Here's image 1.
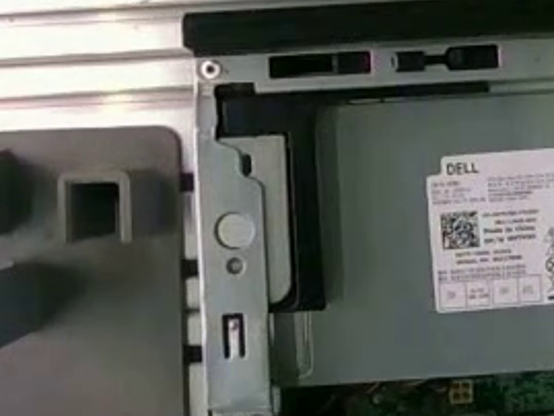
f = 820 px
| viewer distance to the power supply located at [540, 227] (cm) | 22 |
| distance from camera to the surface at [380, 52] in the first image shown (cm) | 21 |
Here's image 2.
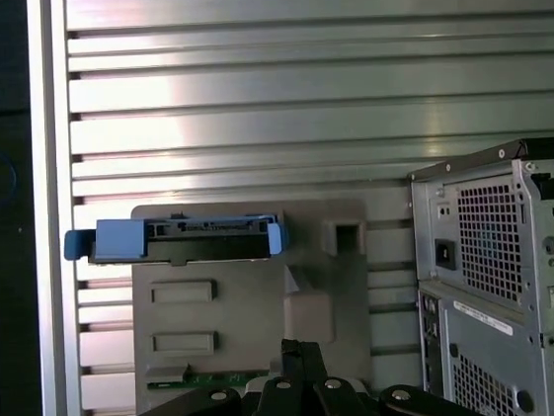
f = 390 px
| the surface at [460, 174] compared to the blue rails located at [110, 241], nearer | blue rails located at [110, 241] |
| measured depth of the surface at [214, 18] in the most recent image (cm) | 37 |
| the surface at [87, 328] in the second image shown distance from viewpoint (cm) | 36 |
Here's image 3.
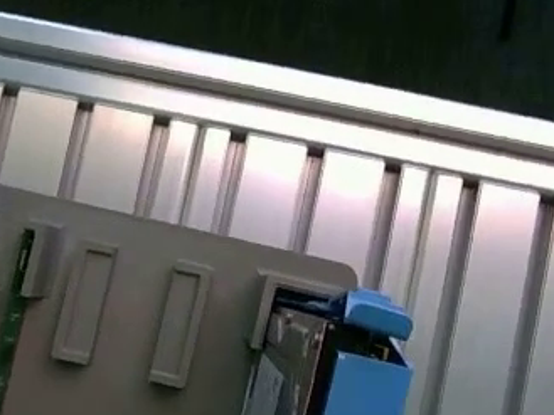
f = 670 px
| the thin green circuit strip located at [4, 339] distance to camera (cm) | 29 |
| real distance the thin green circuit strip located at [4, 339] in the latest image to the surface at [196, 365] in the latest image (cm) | 9 |
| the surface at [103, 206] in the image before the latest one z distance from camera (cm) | 37 |
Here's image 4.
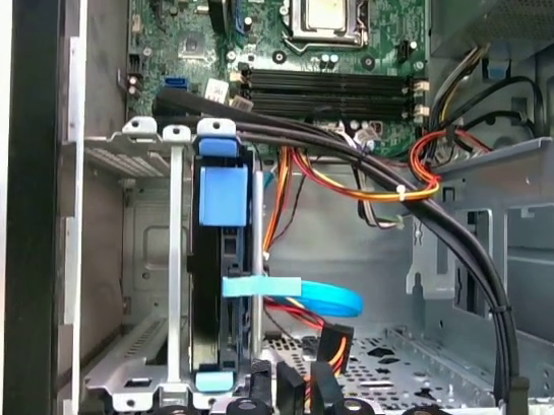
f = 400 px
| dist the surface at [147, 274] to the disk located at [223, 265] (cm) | 17 |
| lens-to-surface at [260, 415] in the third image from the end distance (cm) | 9 |
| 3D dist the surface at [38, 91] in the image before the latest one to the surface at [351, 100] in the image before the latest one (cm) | 16 |
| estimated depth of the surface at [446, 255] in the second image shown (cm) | 33 |
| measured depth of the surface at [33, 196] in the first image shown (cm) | 39 |
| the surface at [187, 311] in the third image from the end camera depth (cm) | 35 |
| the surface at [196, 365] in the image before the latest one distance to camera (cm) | 31 |
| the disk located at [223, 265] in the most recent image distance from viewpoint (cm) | 18 |
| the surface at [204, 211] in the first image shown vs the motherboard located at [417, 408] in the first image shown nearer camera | surface at [204, 211] in the first image shown |
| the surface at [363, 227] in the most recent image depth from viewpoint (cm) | 35 |
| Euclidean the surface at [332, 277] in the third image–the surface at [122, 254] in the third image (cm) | 10 |
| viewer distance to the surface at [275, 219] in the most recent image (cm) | 27 |
